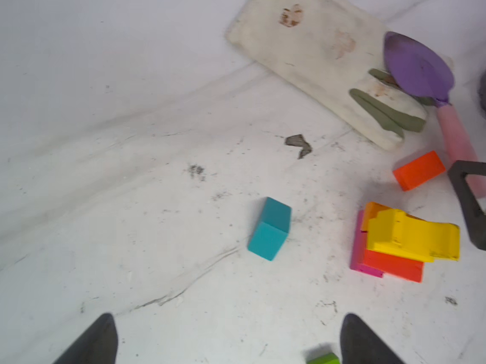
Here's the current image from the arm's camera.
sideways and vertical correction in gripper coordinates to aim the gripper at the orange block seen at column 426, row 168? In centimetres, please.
22.5 centimetres right, 5.7 centimetres down
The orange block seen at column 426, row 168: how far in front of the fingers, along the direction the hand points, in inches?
approximately 8.9 inches
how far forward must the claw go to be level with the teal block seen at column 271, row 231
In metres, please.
approximately 0.167 metres
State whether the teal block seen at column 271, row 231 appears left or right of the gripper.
right
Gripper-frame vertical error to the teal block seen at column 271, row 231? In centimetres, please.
9.3 centimetres down
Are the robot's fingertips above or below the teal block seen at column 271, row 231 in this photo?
below
